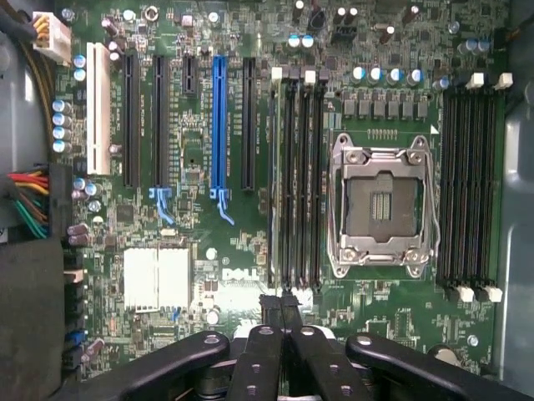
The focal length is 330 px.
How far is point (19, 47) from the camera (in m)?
0.202
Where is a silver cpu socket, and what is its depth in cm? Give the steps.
Pixel: (382, 220)
Edges: (383, 148), (383, 265)
Size in the image = 265 - 148 = 117 px
Physical size ≈ 8.4 cm
Depth = focal length × physical size / size in the image = 330 × 8.4 / 117 = 23.7 cm
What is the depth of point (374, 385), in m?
0.097
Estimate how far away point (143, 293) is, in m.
0.227
